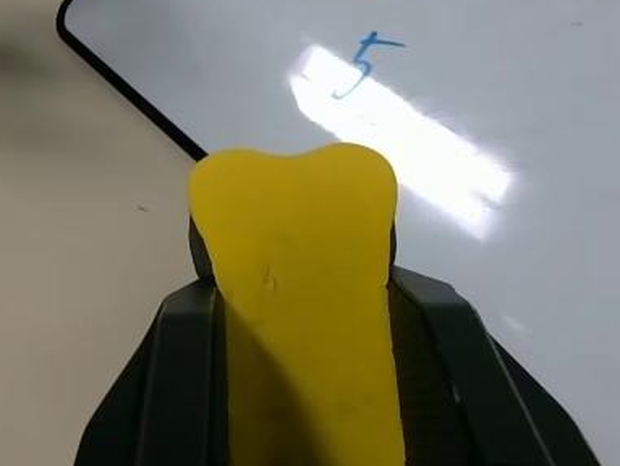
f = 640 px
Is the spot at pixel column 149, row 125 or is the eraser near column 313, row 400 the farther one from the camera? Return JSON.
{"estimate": "spot at pixel column 149, row 125"}
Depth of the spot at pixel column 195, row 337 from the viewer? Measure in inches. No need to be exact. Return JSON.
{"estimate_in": 3}
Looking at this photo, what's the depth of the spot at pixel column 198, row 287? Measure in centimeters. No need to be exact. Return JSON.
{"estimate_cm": 9}
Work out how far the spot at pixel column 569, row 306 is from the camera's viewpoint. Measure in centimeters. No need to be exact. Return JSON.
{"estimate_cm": 19}
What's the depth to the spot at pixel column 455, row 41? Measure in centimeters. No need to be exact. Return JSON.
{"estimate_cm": 21}
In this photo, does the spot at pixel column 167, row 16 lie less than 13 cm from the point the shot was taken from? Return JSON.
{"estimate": false}
